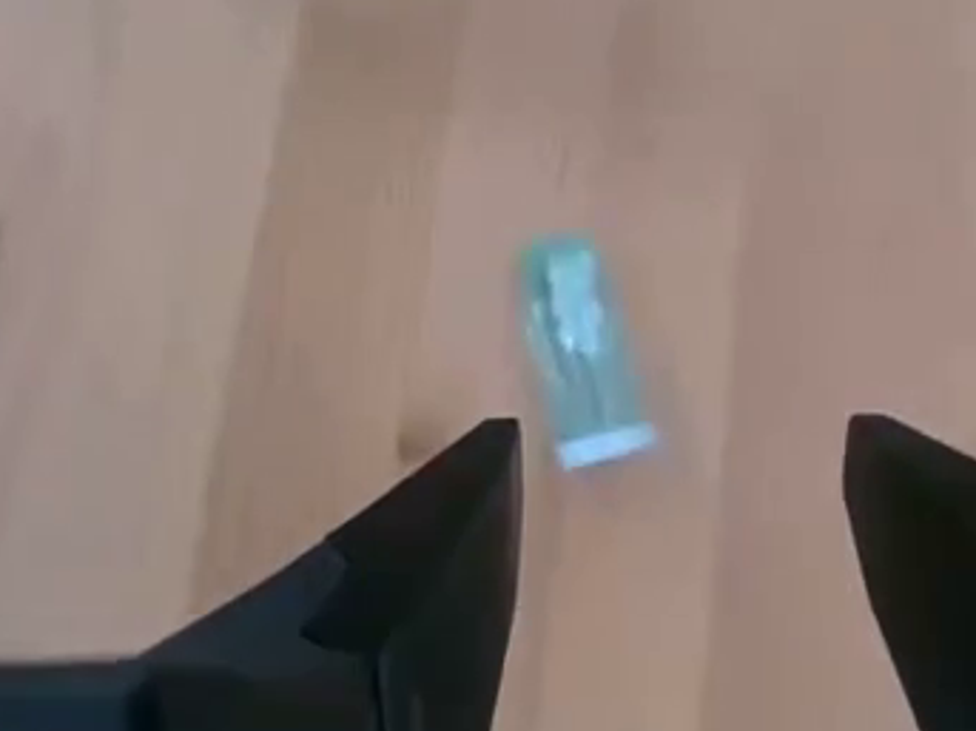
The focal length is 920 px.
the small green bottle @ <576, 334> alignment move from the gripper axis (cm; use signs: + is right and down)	(-2.4, 5.0)
